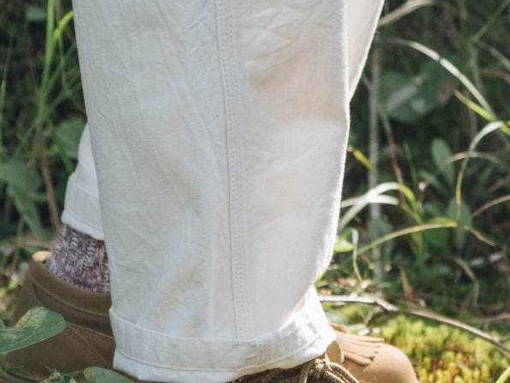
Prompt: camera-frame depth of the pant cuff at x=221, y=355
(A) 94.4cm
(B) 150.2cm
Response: A

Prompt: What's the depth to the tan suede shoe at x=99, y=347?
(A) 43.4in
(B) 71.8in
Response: A

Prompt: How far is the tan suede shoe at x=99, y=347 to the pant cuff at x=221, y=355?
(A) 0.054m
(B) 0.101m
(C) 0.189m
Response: C

